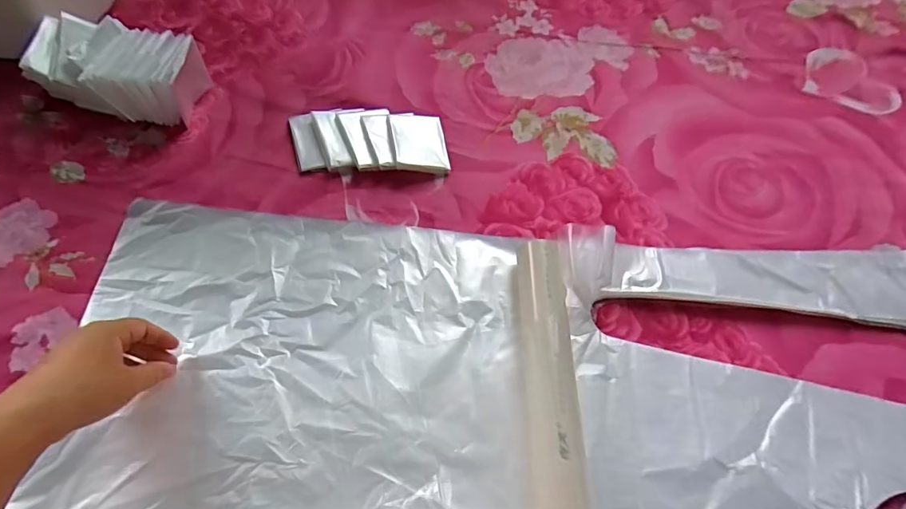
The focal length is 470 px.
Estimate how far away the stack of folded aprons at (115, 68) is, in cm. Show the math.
Opposite edges: (27, 47), (209, 89)
True size ≈ 21.7 cm
Size in the image = sqrt((209 - 27)^2 + (89 - 47)^2) = 187 px
Depth = focal length * true size / size in the image = 470 * 21.7 / 187 = 54.5 cm
